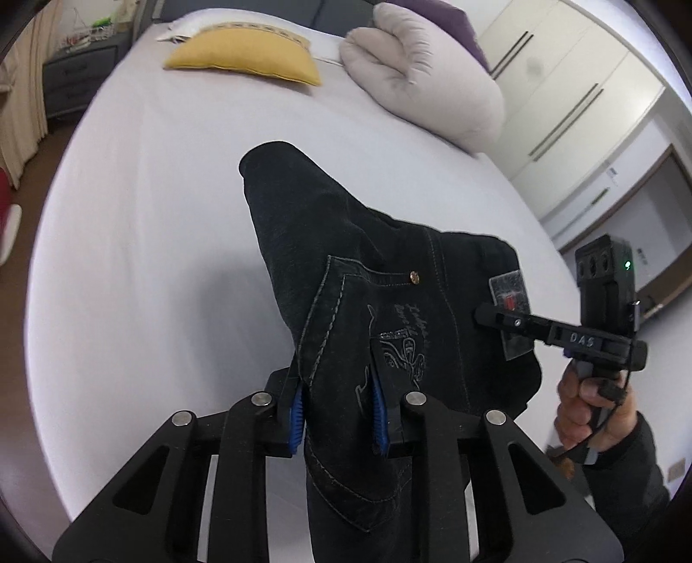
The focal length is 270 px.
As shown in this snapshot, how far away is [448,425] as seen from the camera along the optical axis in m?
0.07

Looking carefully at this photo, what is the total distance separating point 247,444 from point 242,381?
0.612 ft

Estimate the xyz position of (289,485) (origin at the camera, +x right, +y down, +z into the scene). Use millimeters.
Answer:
(-47, 188, 196)

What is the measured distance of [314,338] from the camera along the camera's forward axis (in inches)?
4.53

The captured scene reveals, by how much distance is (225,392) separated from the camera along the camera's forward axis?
215 mm

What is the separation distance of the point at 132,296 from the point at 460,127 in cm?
118.7

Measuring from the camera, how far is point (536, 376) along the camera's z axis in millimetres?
222

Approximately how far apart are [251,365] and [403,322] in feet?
0.48

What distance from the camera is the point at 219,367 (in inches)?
8.80

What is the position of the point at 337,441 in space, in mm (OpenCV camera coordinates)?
(-1, 68, 103)

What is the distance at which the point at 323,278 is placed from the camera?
5.15 inches

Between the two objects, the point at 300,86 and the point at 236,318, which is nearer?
the point at 236,318

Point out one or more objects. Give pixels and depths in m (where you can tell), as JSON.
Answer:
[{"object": "rolled white duvet", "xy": [420, 74], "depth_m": 0.693}, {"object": "nightstand", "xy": [78, 78]}, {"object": "yellow pillow", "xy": [247, 56]}, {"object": "white bed", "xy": [152, 217], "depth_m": 0.258}]

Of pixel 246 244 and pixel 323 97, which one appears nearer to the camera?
pixel 246 244

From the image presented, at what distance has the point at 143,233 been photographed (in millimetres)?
245

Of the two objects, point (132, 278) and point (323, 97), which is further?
point (323, 97)

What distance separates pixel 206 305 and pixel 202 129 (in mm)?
337

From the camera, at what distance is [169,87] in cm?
39.0
